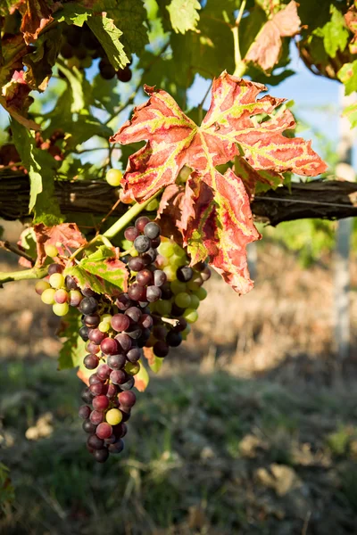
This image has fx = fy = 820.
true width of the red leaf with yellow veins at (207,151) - 17 centimetres
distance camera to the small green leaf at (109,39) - 63 centimetres
